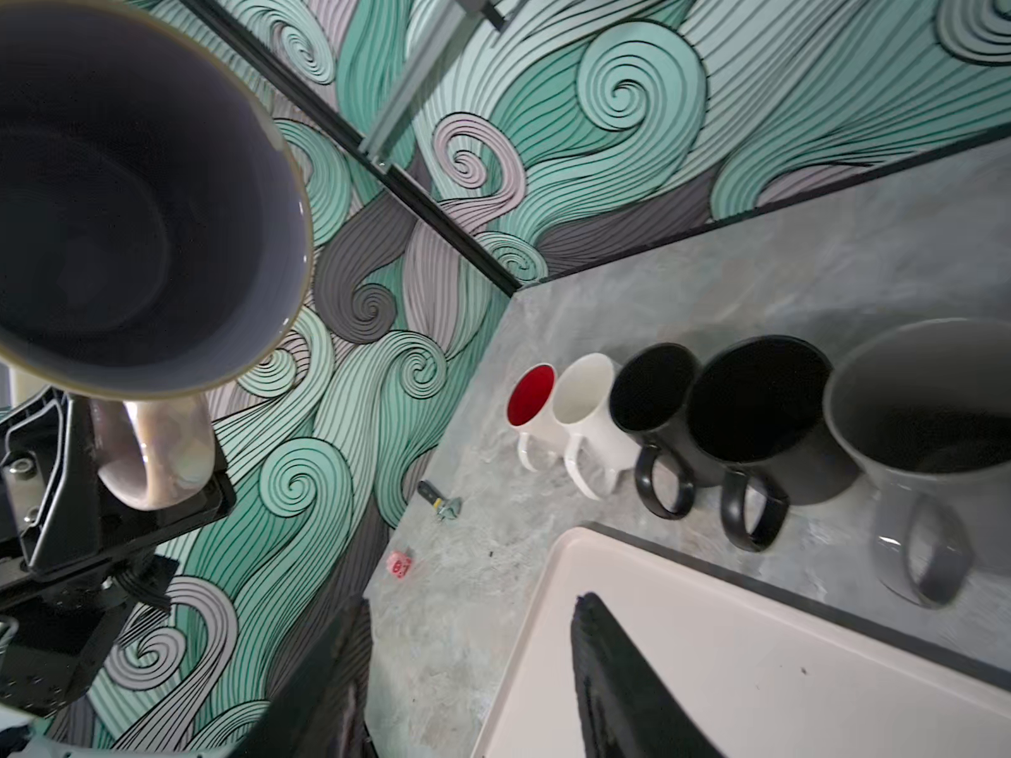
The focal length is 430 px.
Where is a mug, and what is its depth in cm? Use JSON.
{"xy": [941, 398], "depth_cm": 23.5}
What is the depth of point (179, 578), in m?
0.67
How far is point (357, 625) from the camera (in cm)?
8.2
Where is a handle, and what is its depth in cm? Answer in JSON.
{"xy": [756, 541], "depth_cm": 27.3}
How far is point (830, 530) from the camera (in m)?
0.29
